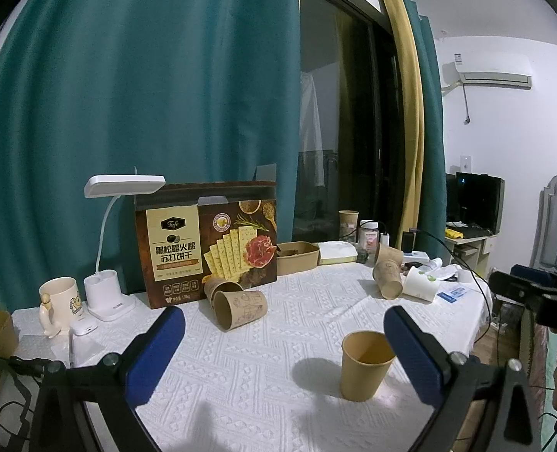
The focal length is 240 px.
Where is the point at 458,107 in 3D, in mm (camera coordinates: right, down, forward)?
(1735, -1187, 1596)

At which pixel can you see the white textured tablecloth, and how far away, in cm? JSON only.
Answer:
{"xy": [248, 400], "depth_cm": 24.3}

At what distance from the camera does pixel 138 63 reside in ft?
1.33

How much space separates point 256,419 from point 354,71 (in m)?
1.70

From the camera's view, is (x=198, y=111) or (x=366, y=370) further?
(x=198, y=111)

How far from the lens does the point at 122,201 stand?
0.48 metres

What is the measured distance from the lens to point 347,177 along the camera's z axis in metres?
1.41

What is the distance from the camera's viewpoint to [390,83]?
3.748 feet

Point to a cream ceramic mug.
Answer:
[60,300]

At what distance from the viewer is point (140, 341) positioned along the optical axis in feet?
0.24

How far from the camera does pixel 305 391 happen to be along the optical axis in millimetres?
261

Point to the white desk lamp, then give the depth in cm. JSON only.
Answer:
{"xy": [104, 289], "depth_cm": 39.7}

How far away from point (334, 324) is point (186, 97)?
62.1 centimetres

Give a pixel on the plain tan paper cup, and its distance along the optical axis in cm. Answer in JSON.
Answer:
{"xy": [365, 365], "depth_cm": 21.3}

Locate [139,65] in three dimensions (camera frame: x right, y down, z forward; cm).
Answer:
(-34.1, -40.0, 40.9)

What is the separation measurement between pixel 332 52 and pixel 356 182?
3.269 feet

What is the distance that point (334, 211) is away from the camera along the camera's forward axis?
1507 millimetres

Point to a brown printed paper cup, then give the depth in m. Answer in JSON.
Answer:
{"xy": [240, 308], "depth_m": 0.392}

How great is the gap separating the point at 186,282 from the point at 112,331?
20.2cm

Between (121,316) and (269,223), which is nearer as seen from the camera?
(121,316)

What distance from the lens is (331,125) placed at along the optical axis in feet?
4.81

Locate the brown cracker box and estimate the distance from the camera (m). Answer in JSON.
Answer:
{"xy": [209, 242], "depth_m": 0.503}

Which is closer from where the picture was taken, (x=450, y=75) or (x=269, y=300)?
(x=269, y=300)
